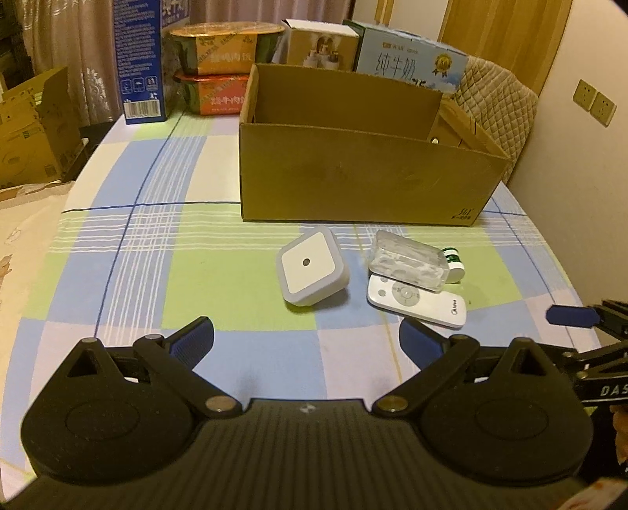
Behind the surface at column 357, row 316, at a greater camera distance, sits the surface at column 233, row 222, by 6.0 centimeters.
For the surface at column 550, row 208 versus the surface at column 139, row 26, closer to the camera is the surface at column 139, row 26.
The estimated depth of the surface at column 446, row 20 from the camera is 52.9 centimeters.
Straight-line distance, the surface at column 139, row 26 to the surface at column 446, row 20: 71.5 centimeters.
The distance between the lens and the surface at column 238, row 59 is 41.7 centimeters.
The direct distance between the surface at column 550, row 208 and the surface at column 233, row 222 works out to 103.7 centimeters.
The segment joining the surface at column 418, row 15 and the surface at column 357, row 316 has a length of 89.5 centimeters.
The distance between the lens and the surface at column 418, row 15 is 62.7 centimeters.
